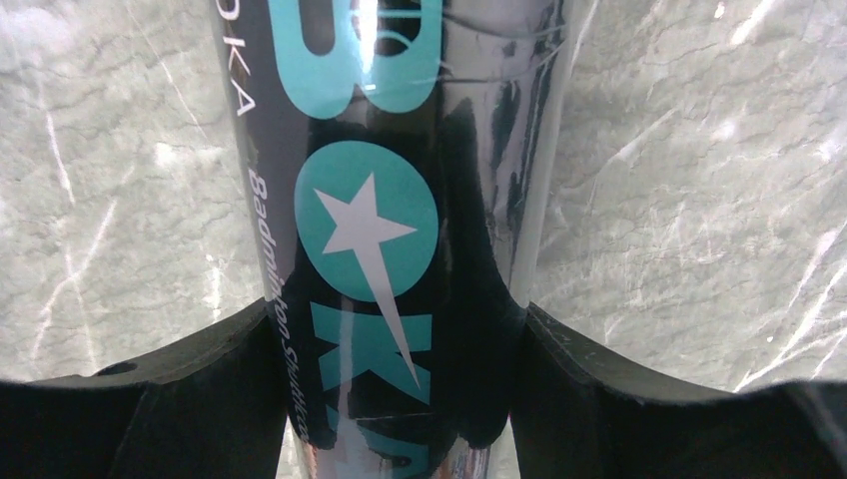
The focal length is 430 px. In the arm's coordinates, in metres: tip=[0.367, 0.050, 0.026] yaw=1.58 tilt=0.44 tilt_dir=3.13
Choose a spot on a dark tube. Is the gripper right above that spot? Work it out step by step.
Dark tube: at (396, 94)
Spot straight below the gripper: (404, 292)
Error right in the image ≈ 0.002 m
Error up in the image ≈ 0.072 m
Image right, in the arm's axes = (cos(yaw), sin(yaw)) = (cos(1.58), sin(1.58)) = (-0.009, 1.000)
Image up, in the arm's axes = (-sin(yaw), cos(yaw)) = (-1.000, -0.009)
Move = error right × image right + error up × image up = 0.002 × (-0.009, 1.000) + 0.072 × (-1.000, -0.009) = (-0.072, 0.001) m
Target = tip + move = (0.367, 0.050) + (-0.072, 0.001) = (0.295, 0.051) m
Distance to move = √((-0.072)² + 0.001²) = 0.072 m
Lined up (within 0.02 m)? 0.072 ≥ 0.02, so no
